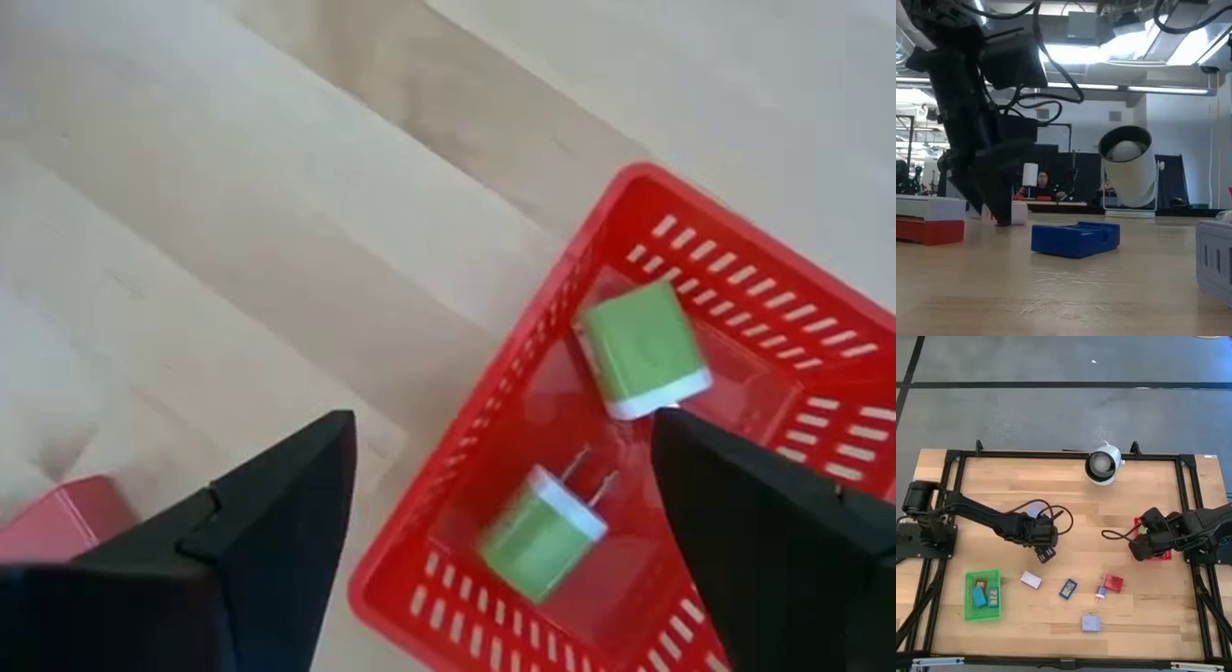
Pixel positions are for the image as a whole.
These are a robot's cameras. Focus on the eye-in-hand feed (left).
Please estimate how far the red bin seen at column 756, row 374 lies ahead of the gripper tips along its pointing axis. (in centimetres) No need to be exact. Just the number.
11
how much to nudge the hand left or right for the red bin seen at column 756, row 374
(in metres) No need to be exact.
right: 0.10
